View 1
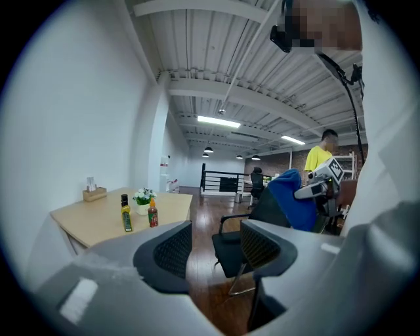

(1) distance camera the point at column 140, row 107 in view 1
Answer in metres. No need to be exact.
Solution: Its depth is about 1.2m.
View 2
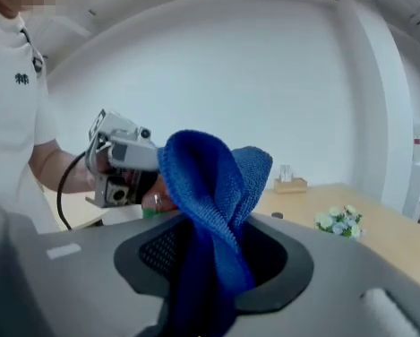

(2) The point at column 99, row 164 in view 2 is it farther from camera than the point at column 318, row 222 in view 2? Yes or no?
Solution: no
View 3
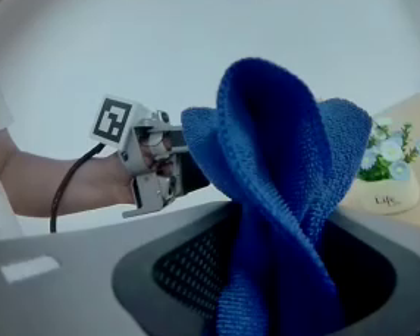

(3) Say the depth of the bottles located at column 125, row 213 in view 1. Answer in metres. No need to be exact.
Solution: I'd say 0.4m.
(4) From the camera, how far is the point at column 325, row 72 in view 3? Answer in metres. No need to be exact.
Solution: Looks like 0.9m.
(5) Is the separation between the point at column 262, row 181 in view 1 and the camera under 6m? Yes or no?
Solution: yes
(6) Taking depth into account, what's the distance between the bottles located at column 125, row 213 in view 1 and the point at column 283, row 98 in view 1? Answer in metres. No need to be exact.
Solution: 3.2m
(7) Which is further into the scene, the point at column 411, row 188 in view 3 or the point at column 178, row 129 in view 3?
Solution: the point at column 411, row 188 in view 3
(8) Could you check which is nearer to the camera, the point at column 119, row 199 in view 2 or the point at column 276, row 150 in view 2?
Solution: The point at column 119, row 199 in view 2 is closer to the camera.
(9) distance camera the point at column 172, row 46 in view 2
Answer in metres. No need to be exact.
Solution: About 0.9m from the camera.
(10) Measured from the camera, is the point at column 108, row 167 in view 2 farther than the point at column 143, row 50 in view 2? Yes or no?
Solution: no
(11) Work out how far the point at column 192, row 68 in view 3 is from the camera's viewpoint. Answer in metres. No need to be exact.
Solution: Close to 1.0m.
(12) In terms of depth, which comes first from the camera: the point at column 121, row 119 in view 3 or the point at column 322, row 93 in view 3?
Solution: I'd say the point at column 121, row 119 in view 3.
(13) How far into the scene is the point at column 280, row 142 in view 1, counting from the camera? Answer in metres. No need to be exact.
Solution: It's roughly 4.4m from the lens.
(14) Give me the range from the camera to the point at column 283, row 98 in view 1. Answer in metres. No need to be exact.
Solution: The depth is 1.8m.
